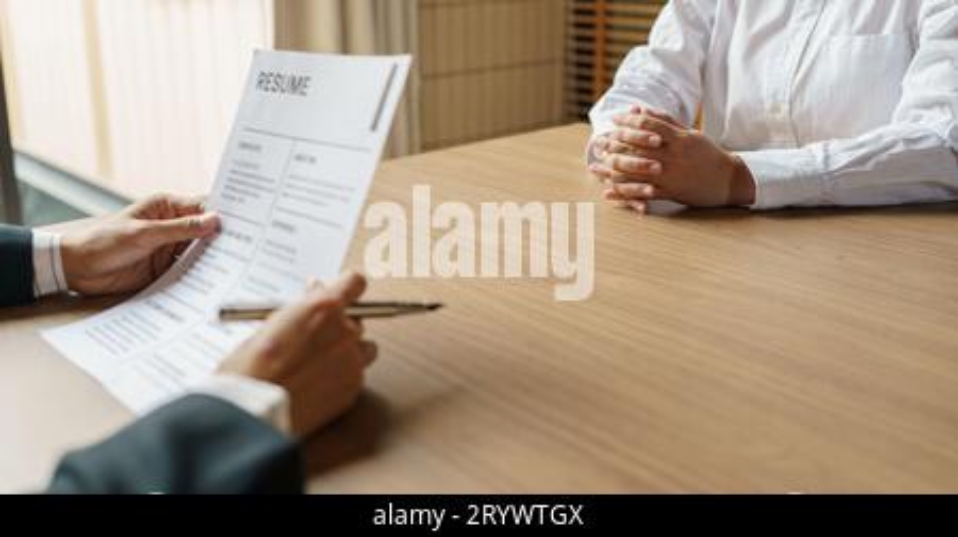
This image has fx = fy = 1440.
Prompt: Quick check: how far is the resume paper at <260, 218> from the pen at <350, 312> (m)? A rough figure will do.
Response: roughly 0.11 m

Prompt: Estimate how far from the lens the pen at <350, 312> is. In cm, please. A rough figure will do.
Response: The camera is 89 cm from the pen at <350, 312>.

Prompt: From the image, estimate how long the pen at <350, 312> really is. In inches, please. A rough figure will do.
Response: Roughly 5 in.

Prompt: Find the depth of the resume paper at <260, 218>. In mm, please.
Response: Roughly 955 mm.

